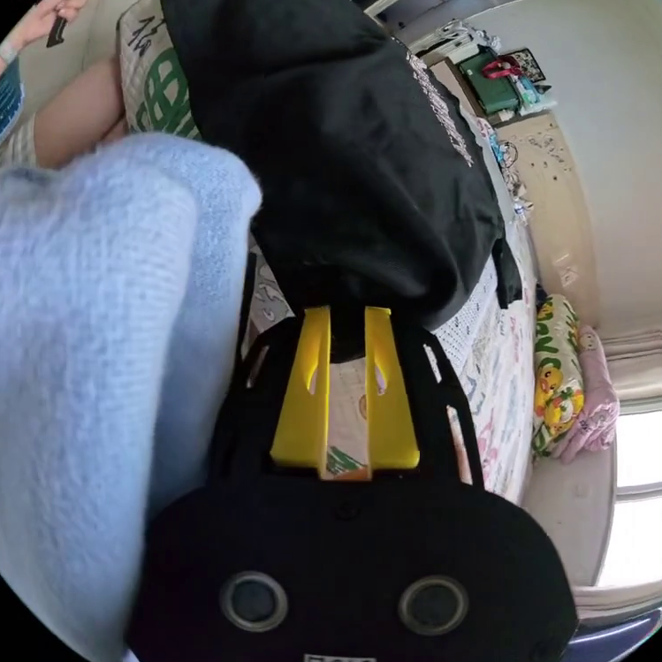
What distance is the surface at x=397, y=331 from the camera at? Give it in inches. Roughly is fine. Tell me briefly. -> From where the picture was taken, the surface at x=397, y=331 is about 4 inches away.
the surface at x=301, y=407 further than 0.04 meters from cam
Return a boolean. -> true
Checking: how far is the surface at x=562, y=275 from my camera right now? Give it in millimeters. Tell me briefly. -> In this image, the depth of the surface at x=562, y=275 is roughly 1494 millimeters.
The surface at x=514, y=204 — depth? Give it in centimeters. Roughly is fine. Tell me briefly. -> The range from the camera to the surface at x=514, y=204 is 124 centimeters.
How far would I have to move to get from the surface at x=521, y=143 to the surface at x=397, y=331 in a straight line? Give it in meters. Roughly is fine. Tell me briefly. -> The real-world distance between the surface at x=521, y=143 and the surface at x=397, y=331 is approximately 2.48 meters.
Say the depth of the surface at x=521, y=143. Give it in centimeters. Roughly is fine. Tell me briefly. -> The camera sees the surface at x=521, y=143 at a depth of 131 centimeters.
